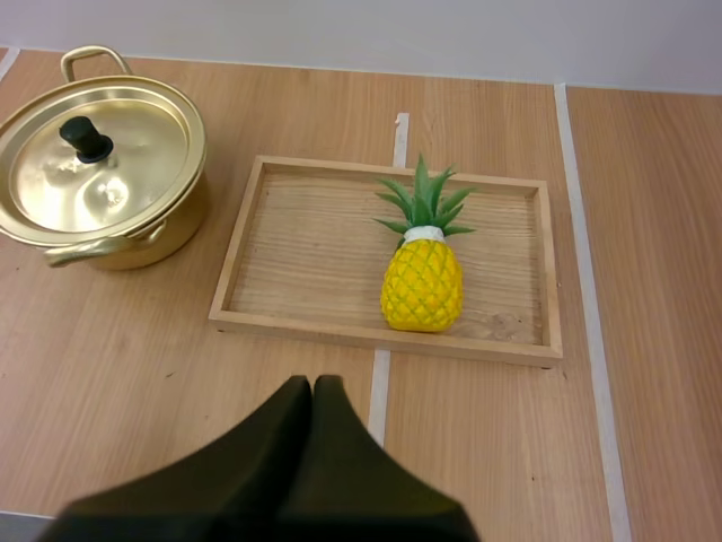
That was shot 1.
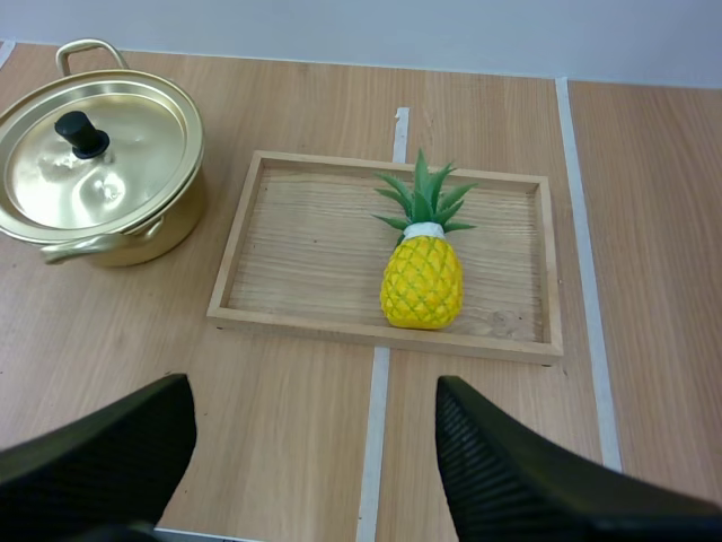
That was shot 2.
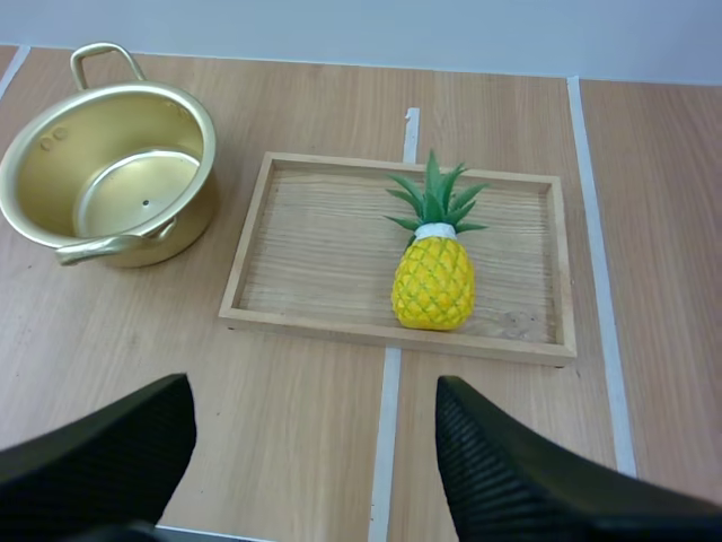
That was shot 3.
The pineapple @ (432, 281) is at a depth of 29.0 centimetres.
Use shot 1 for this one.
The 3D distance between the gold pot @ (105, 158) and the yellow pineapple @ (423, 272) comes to 25.2 centimetres.
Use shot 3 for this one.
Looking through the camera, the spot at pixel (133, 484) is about 8.8 centimetres away.
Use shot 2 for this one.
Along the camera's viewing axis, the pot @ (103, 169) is 32.0 centimetres out.
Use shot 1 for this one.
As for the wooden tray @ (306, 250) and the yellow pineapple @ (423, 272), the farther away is the wooden tray.
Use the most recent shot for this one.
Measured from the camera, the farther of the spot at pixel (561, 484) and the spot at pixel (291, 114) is the spot at pixel (291, 114).
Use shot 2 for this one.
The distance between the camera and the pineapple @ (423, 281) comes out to 29.0 centimetres.
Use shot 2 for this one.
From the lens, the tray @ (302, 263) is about 36.0 centimetres away.
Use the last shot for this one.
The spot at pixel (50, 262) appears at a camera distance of 37.4 centimetres.
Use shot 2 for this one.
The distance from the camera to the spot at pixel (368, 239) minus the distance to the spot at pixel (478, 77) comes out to -9.2 centimetres.
